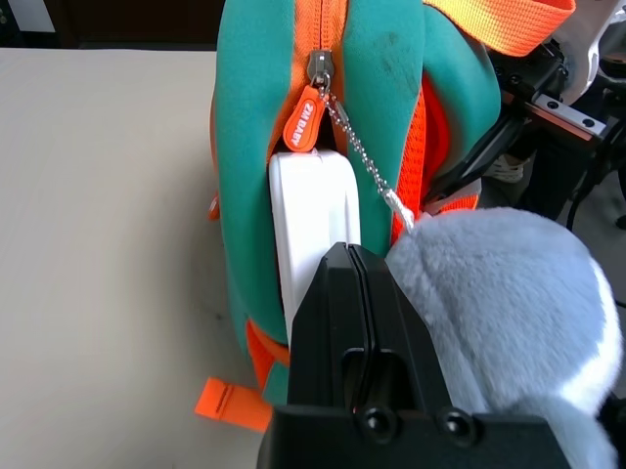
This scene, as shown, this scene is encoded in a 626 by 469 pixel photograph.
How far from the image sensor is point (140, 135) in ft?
1.585

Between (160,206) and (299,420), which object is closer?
(299,420)

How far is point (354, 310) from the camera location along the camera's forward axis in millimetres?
93

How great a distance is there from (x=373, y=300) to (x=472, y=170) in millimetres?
150

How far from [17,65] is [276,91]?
0.606 m

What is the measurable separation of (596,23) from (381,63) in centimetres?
14.5

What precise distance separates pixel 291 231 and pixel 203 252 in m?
0.282

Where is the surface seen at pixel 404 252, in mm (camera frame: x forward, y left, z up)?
(136, -32, -6)

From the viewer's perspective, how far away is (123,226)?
40.0 cm

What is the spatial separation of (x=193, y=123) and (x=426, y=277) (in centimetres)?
45.8

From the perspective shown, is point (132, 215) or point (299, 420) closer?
point (299, 420)

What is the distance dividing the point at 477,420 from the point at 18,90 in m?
0.661

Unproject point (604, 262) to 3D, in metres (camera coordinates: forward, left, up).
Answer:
(1.477, -1.125, -0.103)

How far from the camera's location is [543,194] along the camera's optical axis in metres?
1.174

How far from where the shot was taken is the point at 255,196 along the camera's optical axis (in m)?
0.152

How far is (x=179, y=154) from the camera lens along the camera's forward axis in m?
0.470

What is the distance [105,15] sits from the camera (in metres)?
1.461

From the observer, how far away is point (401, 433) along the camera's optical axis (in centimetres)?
6.0

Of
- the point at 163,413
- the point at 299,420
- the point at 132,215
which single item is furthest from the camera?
the point at 132,215

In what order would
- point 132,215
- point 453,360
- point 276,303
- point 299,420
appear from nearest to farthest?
point 299,420, point 453,360, point 276,303, point 132,215

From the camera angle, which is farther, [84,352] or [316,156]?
[84,352]

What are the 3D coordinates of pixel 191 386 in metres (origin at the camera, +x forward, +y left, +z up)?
(0.313, 0.099, -0.123)

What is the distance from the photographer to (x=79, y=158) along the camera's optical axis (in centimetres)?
45.1
